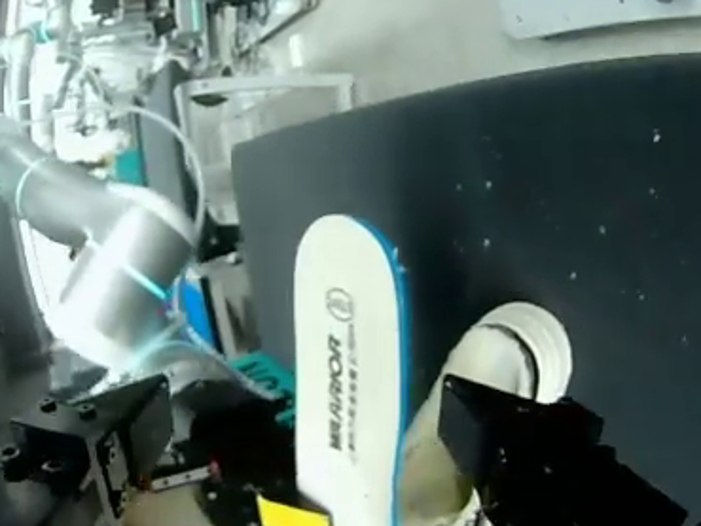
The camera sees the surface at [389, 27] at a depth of 48 inches.
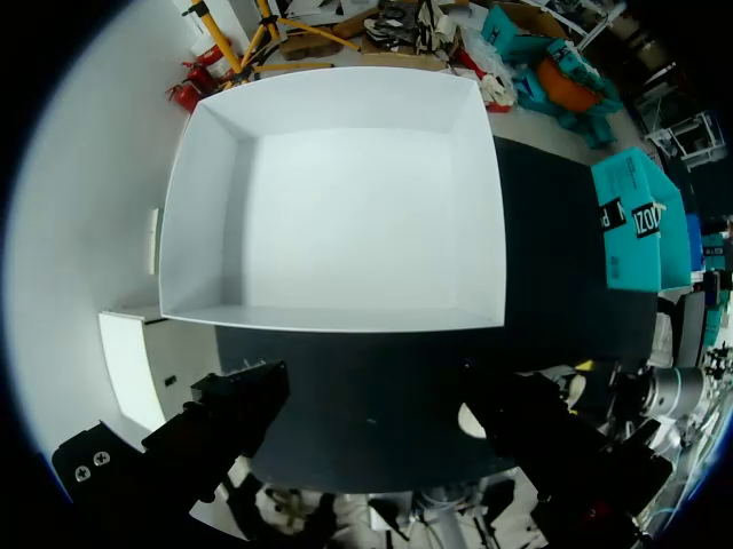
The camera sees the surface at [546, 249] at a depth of 14 inches.
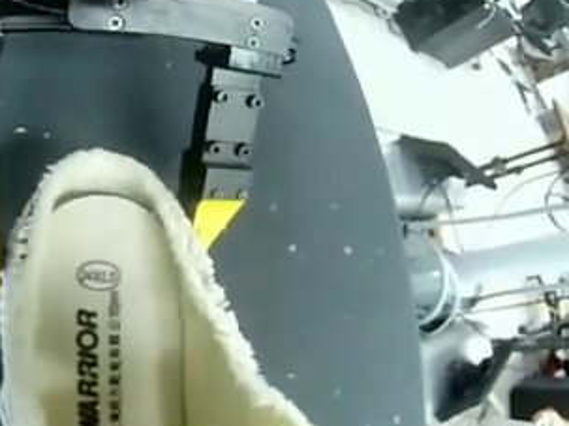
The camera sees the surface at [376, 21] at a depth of 78 inches.
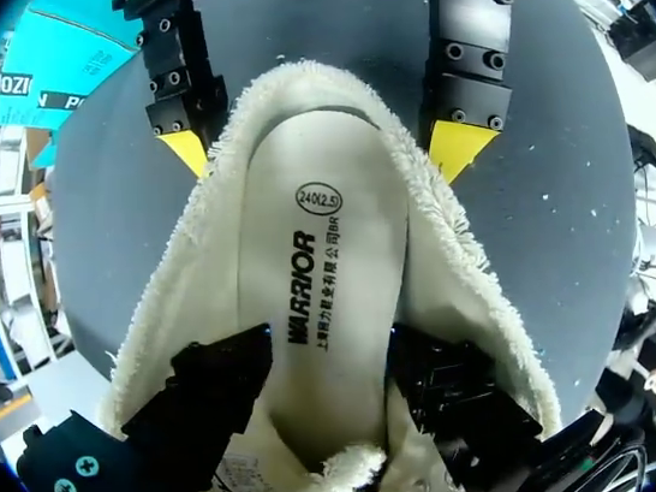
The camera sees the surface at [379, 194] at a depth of 3 inches.
